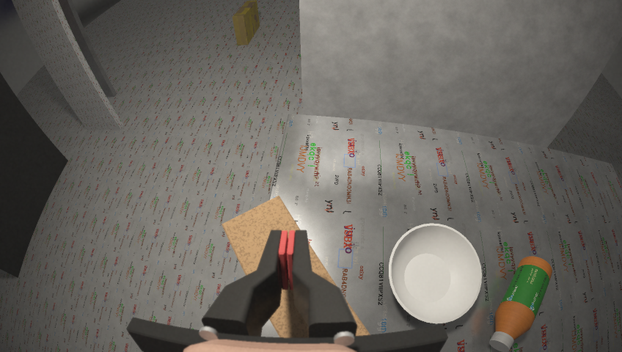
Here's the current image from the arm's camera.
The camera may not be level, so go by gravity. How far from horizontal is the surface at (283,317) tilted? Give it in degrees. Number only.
0
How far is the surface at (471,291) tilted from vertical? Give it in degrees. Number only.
27
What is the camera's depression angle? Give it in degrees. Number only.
56
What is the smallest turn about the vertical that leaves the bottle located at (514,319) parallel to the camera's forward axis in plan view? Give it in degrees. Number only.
46
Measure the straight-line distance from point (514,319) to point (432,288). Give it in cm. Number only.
12
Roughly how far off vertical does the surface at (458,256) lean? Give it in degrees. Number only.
42
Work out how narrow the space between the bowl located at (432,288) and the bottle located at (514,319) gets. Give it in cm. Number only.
4
